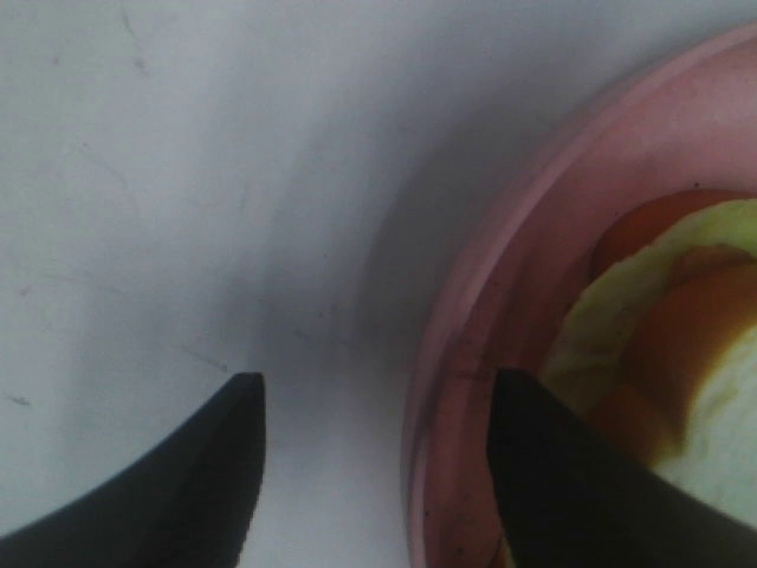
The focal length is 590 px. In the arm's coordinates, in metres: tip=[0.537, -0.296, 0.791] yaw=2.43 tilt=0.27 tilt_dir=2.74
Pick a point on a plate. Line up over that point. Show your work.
Plate: pixel (473, 333)
Going straight down, the gripper lands at: (343, 347)
Offset right in the image ≈ 0.024 m
Offset up in the image ≈ 0.012 m
Image right, in the arm's axes = (cos(yaw), sin(yaw)) = (cos(2.43), sin(2.43)) = (-0.757, 0.653)
Image up, in the arm's axes = (-sin(yaw), cos(yaw)) = (-0.653, -0.757)
Move = offset right * image right + offset up * image up = 0.024 * (-0.757, 0.653) + 0.012 * (-0.653, -0.757) = (-0.026, 0.007) m
New position = tip + move = (0.537, -0.296) + (-0.026, 0.007) = (0.511, -0.289) m
Length of the move = sqrt((-0.026)^2 + 0.007^2) = 0.027 m
Lined up before moving (within 0.02 m)? 0.027 >= 0.02, so no
